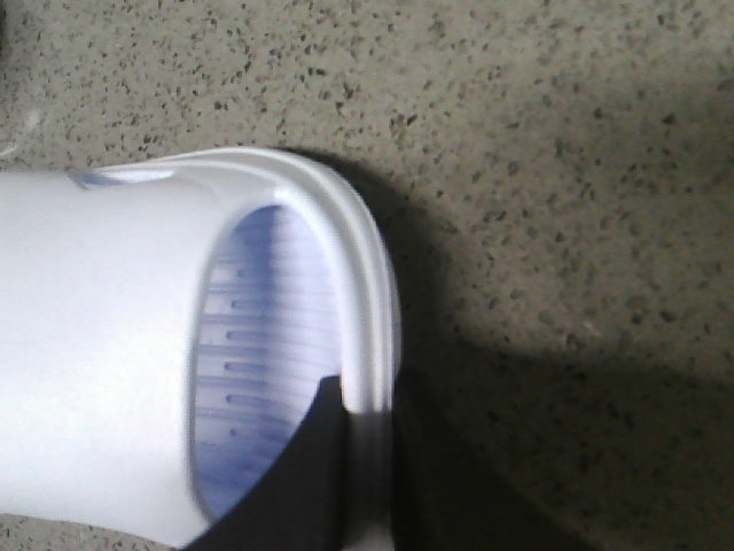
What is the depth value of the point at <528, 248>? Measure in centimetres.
13.1

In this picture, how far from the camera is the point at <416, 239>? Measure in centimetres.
14.4

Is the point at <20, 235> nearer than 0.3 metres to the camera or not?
Yes.

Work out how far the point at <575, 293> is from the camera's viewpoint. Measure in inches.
4.9

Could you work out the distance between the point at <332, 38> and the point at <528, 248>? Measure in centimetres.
8.3

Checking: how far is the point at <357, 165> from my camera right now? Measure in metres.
0.154

